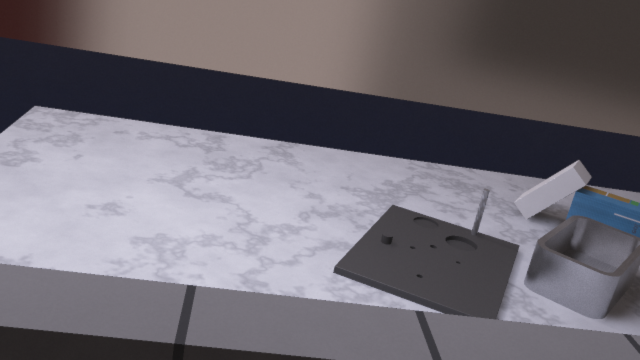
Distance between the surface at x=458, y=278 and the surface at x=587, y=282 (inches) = 5.0
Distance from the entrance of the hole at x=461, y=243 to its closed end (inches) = 0.2
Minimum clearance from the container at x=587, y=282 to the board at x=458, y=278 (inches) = 0.6
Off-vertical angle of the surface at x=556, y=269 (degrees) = 0
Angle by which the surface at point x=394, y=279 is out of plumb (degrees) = 90
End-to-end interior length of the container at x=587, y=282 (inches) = 5.2
